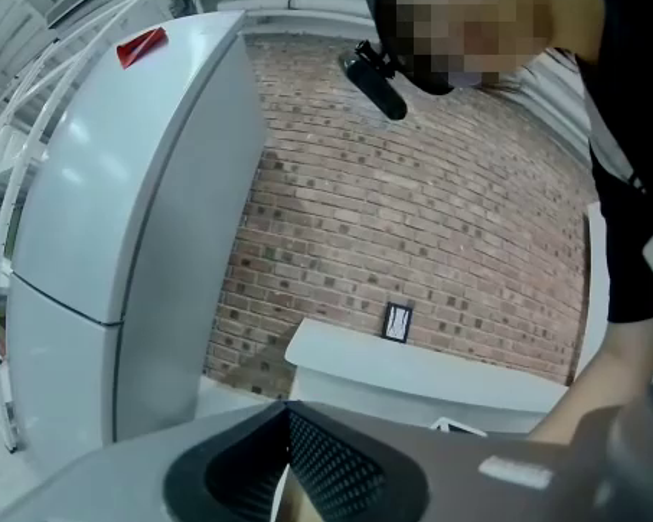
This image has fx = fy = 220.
point x=139, y=325 depth (cm): 33.9
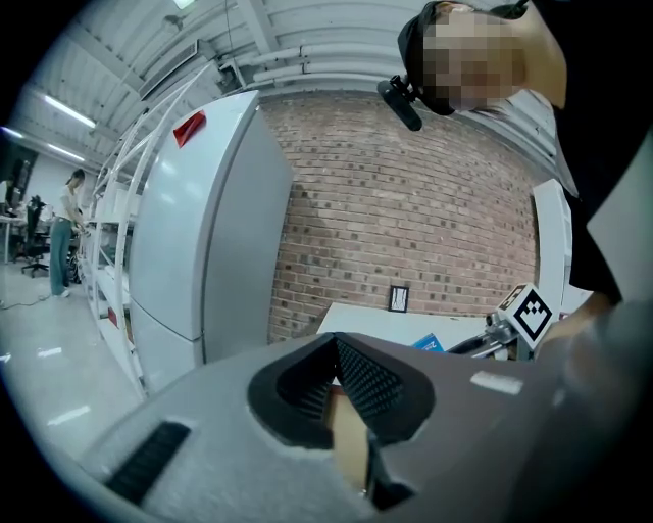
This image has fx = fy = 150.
point x=438, y=216 depth (cm): 83.6
